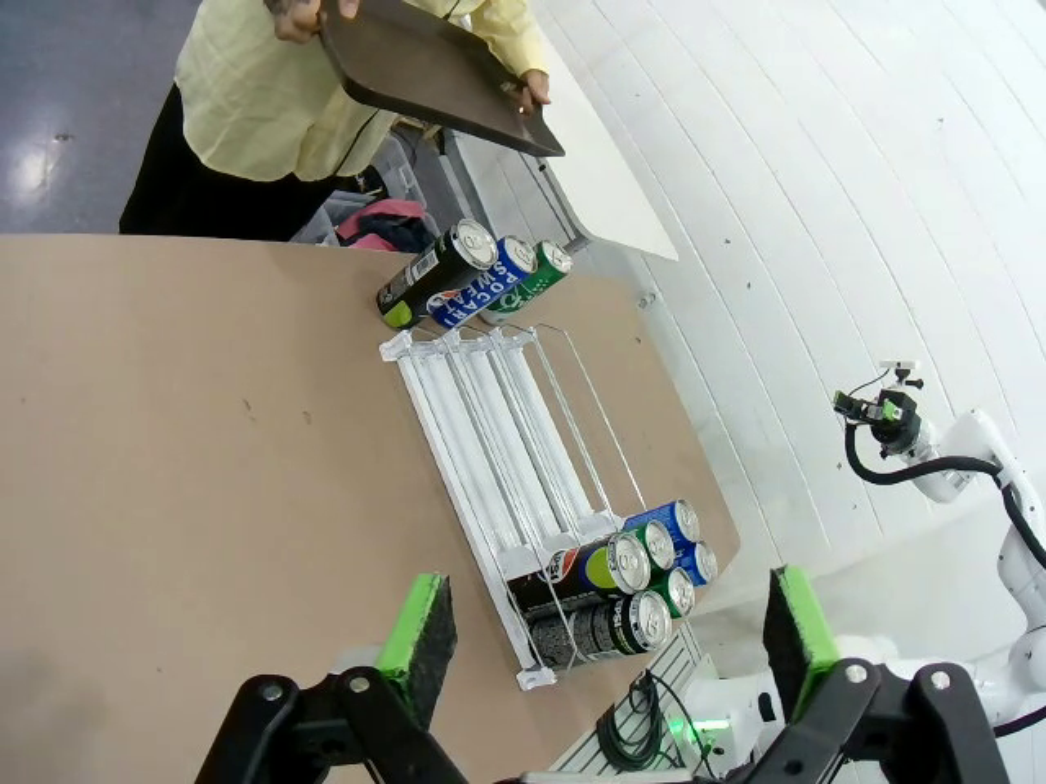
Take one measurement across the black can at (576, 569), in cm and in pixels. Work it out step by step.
Actual span ≈ 5.4 cm
Edges: (571, 549), (587, 604)
Span in the image = √((587 − 571)² + (604 − 549)²) = 57 px
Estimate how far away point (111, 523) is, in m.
0.333
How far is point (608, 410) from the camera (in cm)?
89.8
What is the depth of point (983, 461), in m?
0.739
